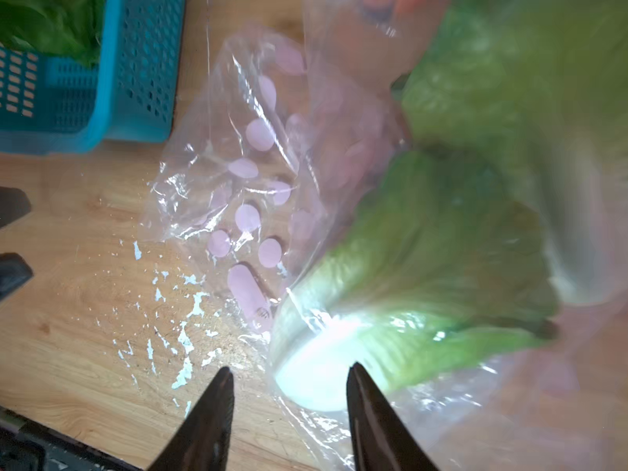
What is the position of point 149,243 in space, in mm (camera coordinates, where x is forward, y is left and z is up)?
(284, 187, -8)

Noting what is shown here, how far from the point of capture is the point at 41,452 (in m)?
0.312

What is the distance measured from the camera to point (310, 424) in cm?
25.4

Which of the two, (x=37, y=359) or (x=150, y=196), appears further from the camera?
(x=37, y=359)

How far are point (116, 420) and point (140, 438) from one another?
0.036 m

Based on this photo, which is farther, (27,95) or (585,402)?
(27,95)

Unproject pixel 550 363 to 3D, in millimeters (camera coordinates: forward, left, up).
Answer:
(221, -180, -91)

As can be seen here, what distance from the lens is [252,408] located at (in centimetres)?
26.4

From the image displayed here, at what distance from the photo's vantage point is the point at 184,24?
10.71 inches

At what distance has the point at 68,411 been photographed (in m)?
0.307

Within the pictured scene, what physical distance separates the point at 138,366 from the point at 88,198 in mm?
197

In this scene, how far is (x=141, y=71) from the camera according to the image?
0.703ft

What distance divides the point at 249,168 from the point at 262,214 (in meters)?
0.046

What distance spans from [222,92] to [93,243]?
0.229m

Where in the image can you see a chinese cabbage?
(433, 253)

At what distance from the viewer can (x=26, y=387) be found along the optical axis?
0.320 metres

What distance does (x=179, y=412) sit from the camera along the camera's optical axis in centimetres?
27.9
